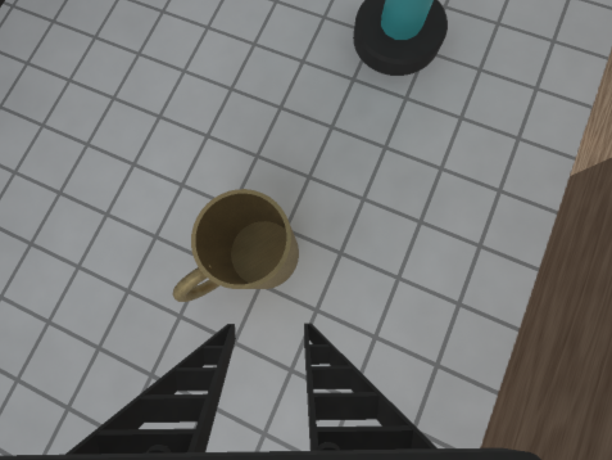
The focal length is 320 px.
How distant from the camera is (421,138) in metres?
0.319

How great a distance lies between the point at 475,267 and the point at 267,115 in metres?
0.246

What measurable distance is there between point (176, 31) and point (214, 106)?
0.101 meters

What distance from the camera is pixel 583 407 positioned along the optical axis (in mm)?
506

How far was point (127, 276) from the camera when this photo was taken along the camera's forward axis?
11.98 inches

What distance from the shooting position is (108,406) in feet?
0.932

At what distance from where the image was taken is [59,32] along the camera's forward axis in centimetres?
35.5

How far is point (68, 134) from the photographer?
13.11 inches

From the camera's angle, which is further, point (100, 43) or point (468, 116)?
point (100, 43)

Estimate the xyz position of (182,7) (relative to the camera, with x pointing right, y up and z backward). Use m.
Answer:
(-0.136, 0.246, -0.356)

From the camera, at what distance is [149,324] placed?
0.296m

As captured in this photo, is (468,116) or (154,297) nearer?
(154,297)

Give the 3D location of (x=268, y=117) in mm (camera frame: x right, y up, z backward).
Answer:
(-38, 114, -329)

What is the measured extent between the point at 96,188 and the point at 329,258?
0.242 meters

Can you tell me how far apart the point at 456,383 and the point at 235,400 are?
7.49 inches

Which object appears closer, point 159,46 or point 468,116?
point 468,116

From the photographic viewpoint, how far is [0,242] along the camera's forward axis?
0.315 m
